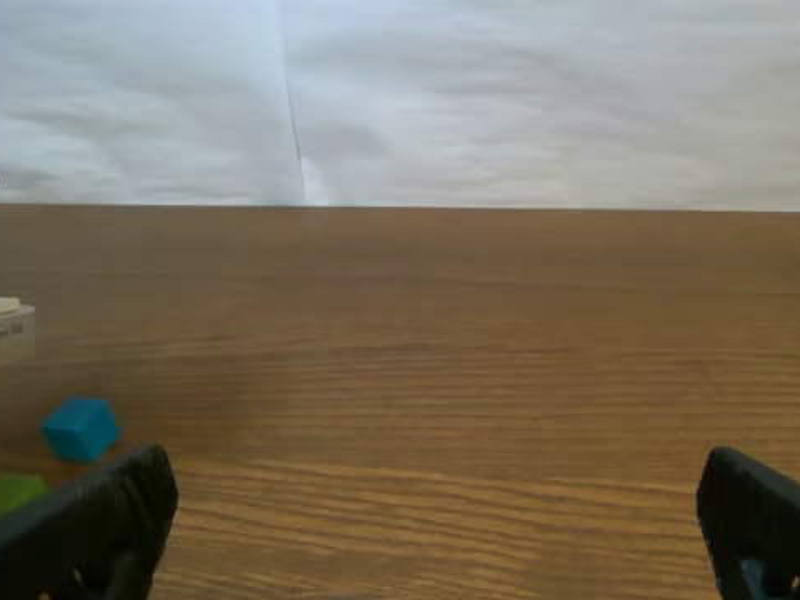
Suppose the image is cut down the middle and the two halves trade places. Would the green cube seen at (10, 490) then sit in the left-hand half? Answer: no
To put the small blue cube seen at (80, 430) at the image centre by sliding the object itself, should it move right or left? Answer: right
